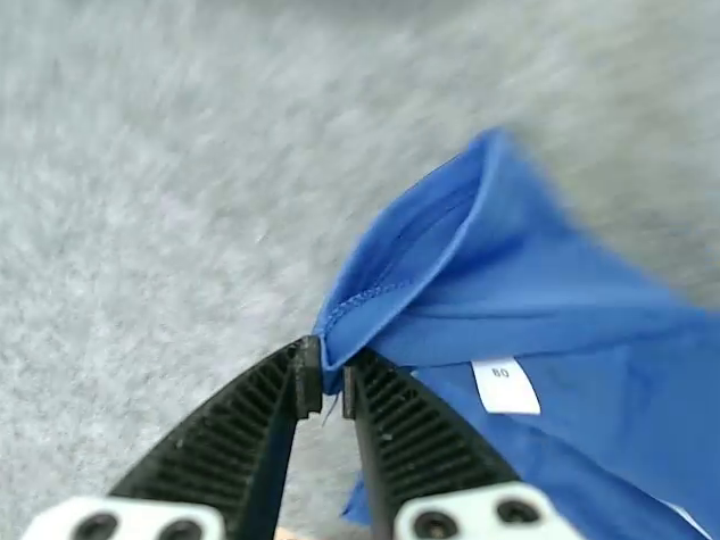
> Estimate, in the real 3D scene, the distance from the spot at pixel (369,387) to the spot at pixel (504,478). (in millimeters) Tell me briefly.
Estimated: 37 millimeters.
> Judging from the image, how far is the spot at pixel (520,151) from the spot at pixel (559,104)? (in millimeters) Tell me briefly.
Close to 23 millimeters.
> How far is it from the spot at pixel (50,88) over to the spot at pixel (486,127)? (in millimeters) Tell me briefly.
175 millimeters
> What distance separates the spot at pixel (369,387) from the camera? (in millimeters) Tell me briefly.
Maybe 112 millimeters.
